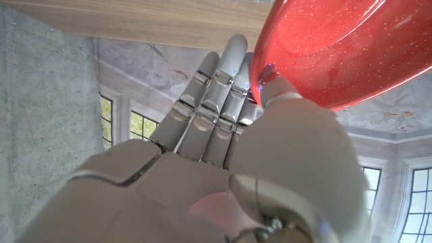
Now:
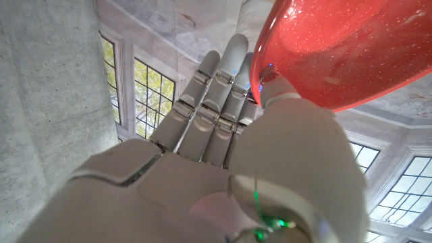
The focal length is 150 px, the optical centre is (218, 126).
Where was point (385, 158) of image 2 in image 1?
[389, 177]
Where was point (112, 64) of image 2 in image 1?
[109, 119]
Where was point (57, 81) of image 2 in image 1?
[51, 141]
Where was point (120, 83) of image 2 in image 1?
[115, 135]
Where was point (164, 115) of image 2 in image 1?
hidden
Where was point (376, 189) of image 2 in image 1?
[394, 213]
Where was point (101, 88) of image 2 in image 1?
[95, 144]
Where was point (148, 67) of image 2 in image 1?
[144, 118]
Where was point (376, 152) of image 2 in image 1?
[378, 172]
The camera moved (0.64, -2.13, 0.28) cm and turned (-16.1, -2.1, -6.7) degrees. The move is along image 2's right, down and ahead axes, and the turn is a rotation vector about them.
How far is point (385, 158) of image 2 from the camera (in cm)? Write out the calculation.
In image 1: (389, 177)
Lens distortion: small
Corrected for the turn = (389, 177) rotated by (16.1, 2.1, 6.7) degrees = (385, 153)
Parallax in y = 153 - 158 = -5 px, too small to triangulate
Depth ≈ 51.3 cm
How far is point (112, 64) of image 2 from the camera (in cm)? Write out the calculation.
In image 1: (109, 119)
Lens distortion: small
Corrected for the turn = (109, 119) rotated by (16.1, 2.1, 6.7) degrees = (114, 63)
Parallax in x = 114 - 112 = 2 px, too small to triangulate
Depth ≈ 55.7 cm
